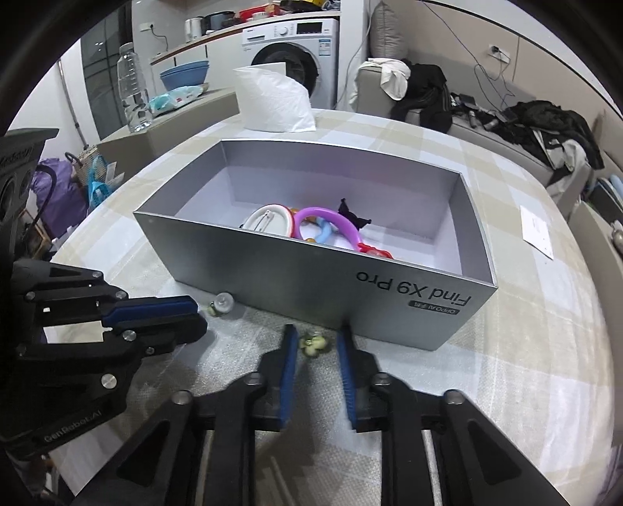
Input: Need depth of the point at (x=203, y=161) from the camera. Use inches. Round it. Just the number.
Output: 6
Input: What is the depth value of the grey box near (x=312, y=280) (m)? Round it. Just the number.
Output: 0.10
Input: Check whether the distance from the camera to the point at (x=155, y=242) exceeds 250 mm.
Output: no
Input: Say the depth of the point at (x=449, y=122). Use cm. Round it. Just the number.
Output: 82
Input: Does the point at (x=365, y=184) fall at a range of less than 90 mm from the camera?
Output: no
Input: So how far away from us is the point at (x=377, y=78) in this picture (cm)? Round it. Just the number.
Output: 80
